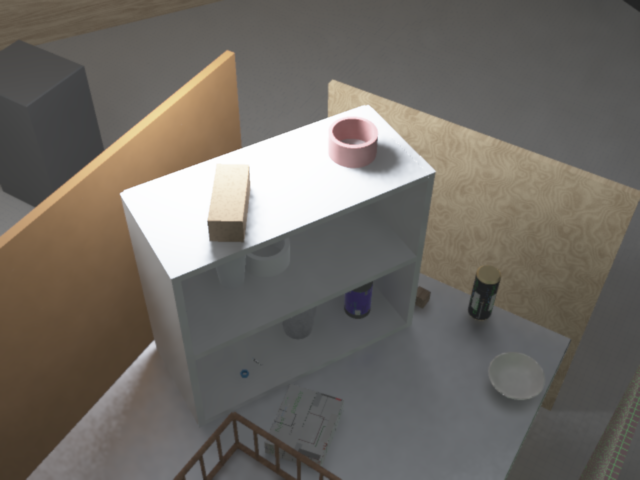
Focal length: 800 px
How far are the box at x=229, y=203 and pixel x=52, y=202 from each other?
1 foot
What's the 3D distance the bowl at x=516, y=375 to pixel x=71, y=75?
6 feet
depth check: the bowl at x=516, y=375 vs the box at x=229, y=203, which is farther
the bowl
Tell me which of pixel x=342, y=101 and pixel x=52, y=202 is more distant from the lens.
pixel x=342, y=101
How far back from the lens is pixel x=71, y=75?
9 feet
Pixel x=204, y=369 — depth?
5 feet
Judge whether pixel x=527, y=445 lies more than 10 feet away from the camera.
nope
